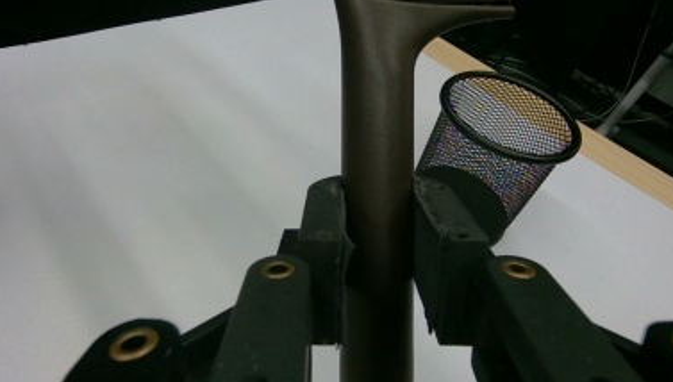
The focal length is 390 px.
The camera sees the spot at pixel (257,300) at a depth of 6.0 cm.
The camera sees the spot at pixel (220,295) at a depth of 23.5 cm.
The camera sees the spot at pixel (440,174) at a depth of 25.2 cm.
The camera sees the spot at pixel (470,120) at a depth of 27.8 cm.
The camera sees the spot at pixel (529,6) at a depth of 168.3 cm.
The camera sees the spot at pixel (575,107) at a depth of 164.0 cm.
